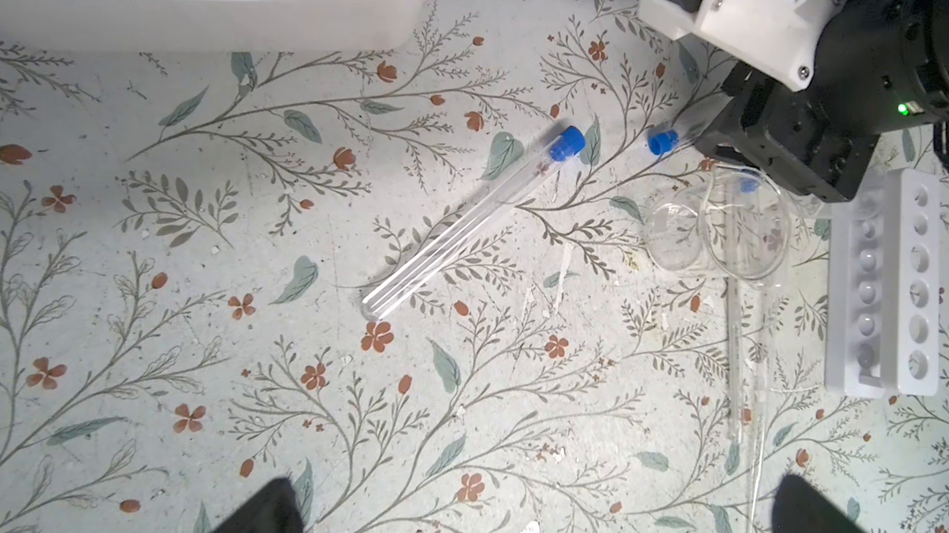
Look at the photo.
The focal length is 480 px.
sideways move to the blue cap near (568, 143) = Right 25 mm.
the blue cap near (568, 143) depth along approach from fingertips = 224 mm.
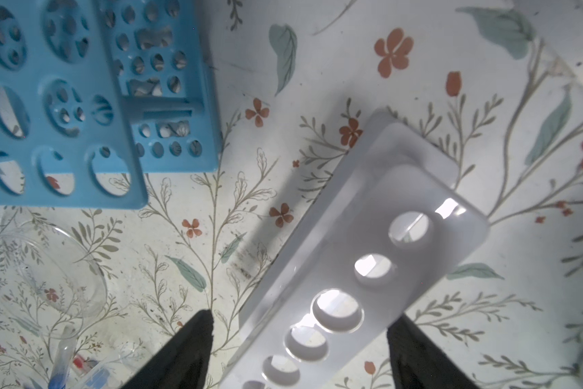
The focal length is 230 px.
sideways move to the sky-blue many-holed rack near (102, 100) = Left 60 mm.
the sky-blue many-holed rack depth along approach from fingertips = 14 mm.
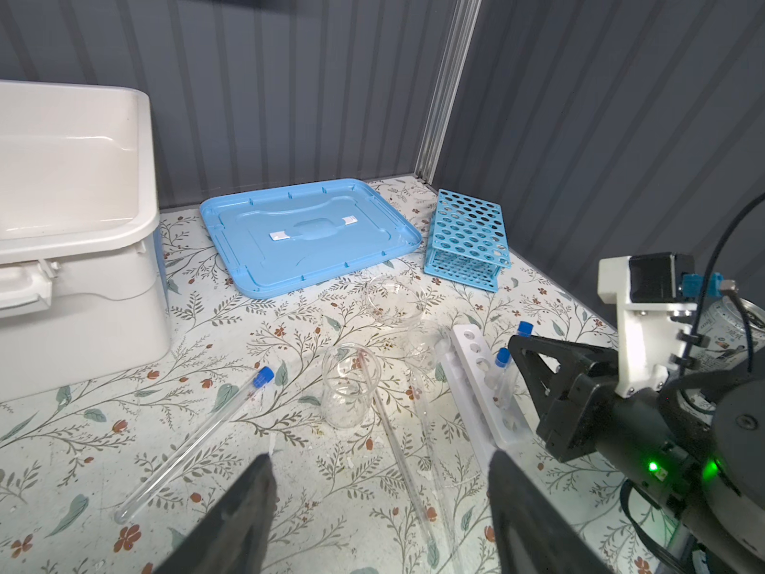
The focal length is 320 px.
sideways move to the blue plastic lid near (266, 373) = Left 121 mm.
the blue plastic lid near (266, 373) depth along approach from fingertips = 215 mm.
